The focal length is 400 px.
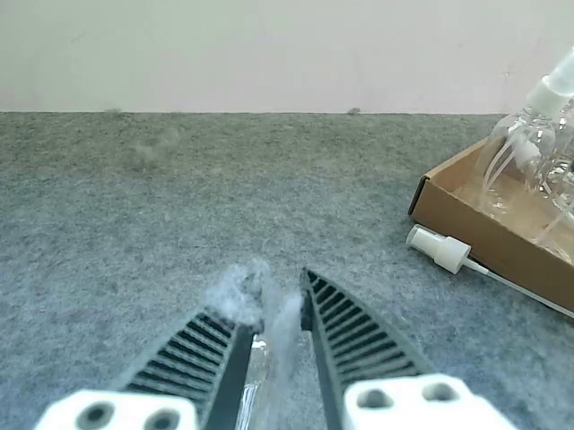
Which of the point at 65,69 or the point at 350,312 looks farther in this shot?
the point at 65,69

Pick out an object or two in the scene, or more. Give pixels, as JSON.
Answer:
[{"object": "clear bottle", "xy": [255, 381]}]

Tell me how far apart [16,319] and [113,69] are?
0.841 feet

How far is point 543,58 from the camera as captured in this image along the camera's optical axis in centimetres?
48.8

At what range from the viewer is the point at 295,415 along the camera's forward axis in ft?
0.65

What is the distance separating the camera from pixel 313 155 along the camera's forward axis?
392mm

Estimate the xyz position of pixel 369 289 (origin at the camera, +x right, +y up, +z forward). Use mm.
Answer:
(55, -49, 267)

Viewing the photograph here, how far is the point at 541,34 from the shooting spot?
46.6cm

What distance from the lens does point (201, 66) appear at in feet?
1.32

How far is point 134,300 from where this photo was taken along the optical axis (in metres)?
0.24

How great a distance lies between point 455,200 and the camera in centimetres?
29.4

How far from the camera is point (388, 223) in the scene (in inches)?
12.76

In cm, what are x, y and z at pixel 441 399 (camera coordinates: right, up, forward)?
(2.9, -3.5, 7.6)

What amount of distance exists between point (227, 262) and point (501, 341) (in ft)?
0.58

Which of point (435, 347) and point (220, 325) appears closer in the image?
point (220, 325)

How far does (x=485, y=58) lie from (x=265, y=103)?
0.857ft

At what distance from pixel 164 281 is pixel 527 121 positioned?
0.27 m

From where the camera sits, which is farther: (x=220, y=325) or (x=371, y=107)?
(x=371, y=107)
